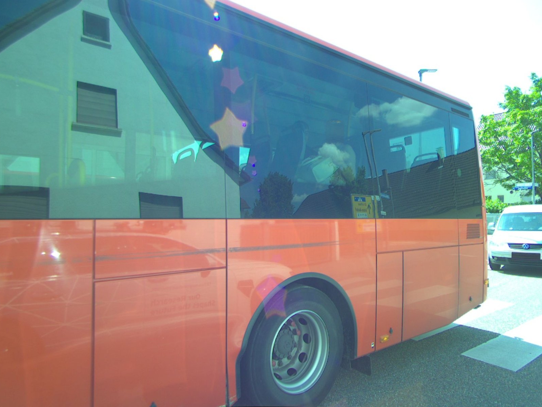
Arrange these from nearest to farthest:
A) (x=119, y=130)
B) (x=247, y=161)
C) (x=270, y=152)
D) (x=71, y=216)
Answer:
1. (x=71, y=216)
2. (x=119, y=130)
3. (x=247, y=161)
4. (x=270, y=152)

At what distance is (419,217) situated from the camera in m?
3.48

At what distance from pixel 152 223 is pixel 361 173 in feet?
6.22

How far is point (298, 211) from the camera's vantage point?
96.9 inches

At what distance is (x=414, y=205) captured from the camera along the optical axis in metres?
3.40

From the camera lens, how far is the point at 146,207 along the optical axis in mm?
1874

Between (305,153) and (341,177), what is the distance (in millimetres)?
459

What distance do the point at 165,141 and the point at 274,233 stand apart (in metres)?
0.95

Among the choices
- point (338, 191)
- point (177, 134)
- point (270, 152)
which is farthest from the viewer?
point (270, 152)

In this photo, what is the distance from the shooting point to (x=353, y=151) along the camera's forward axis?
3.01 metres

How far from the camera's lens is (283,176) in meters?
2.68

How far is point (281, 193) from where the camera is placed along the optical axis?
251 centimetres

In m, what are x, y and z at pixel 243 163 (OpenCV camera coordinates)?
(-0.20, -0.27, 2.34)

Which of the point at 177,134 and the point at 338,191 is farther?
the point at 338,191

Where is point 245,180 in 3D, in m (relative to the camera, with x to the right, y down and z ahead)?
(-0.17, -0.14, 2.18)

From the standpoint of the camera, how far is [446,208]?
369 centimetres

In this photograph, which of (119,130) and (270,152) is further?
(270,152)

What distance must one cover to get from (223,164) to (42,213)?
109cm

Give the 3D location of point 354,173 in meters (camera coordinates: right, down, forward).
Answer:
(0.75, -0.26, 3.01)

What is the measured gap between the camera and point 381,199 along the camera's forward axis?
315 centimetres

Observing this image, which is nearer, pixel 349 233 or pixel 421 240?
pixel 349 233

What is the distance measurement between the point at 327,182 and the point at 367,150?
0.55m

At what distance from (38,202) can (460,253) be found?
418 cm
